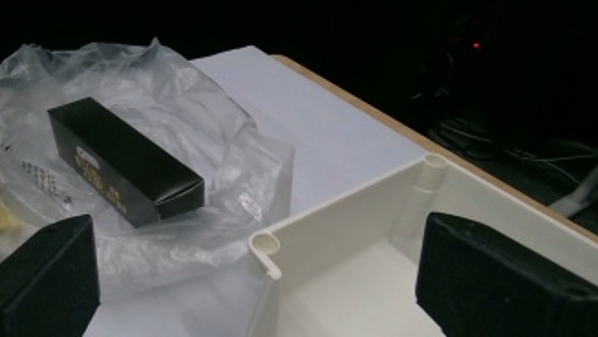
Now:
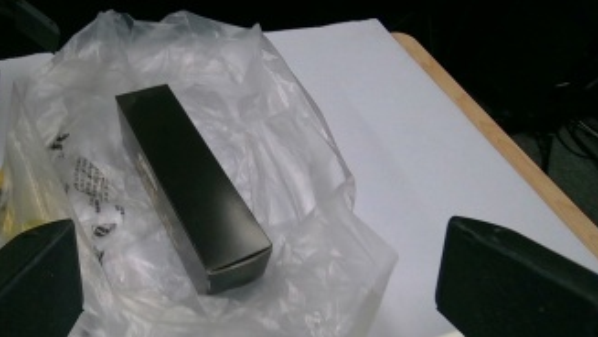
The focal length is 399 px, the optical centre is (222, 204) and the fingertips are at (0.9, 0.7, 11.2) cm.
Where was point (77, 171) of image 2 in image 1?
[25, 173]
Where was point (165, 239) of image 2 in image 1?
[114, 213]
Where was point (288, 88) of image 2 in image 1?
[188, 73]
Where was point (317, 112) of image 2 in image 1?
[214, 83]
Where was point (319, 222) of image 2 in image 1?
[235, 154]
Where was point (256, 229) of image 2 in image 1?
[188, 171]
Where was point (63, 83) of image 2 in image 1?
[0, 99]
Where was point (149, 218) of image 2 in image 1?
[96, 201]
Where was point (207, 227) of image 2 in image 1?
[149, 175]
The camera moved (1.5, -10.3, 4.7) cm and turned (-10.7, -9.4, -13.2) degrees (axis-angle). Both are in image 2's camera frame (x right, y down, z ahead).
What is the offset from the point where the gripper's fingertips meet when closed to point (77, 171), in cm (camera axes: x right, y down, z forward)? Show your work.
Match in image 1: (25, 173)
Lens distortion: small
Corrected for the turn = (25, 173) rotated by (10.7, 9.4, 13.2) degrees = (114, 64)
Disparity in y = 64 − 171 = -107 px
Pixels from centre = 64 − 204 = -140 px
Depth = (focal length × move down − pixels from centre × move ahead) / disparity = (399 × (-10.3) − (-140) × 4.7) / (-107) = (-4109.7 − (-658)) / (-107) = -3451.7 / (-107) = 32.3 cm
Right of the camera = (x − centre x) × depth / focal length = (77 − 222) × 32.3 / 399 = -11.7 cm
Down from the camera = (y − centre y) × depth / focal length = (171 − 204) × 32.3 / 399 = -2.7 cm
From the fingertips = (right, down, depth) − fingertips = (-11.7, -2.7, 32.3) − (0.9, 0.7, 11.2) = (-12.6, -3.4, 21.1) cm
If I closed now, would that point be between the fingertips? no
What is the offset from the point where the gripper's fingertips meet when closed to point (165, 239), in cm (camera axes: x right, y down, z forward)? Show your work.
Match in image 1: (114, 213)
Lens distortion: small
Corrected for the turn = (114, 213) rotated by (10.7, 9.4, 13.2) degrees = (189, 122)
Disparity in y = 122 − 239 = -117 px
Pixels from centre = 122 − 204 = -82 px
Depth = (focal length × move down − pixels from centre × move ahead) / disparity = (399 × (-10.3) − (-82) × 4.7) / (-117) = (-4109.7 − (-385.4)) / (-117) = -3724.3 / (-117) = 31.8 cm
Right of the camera = (x − centre x) × depth / focal length = (165 − 222) × 31.8 / 399 = -4.5 cm
Down from the camera = (y − centre y) × depth / focal length = (239 − 204) × 31.8 / 399 = 2.8 cm
From the fingertips = (right, down, depth) − fingertips = (-4.5, 2.8, 31.8) − (0.9, 0.7, 11.2) = (-5.4, 2.1, 20.6) cm
If I closed now, would that point be between the fingertips? no
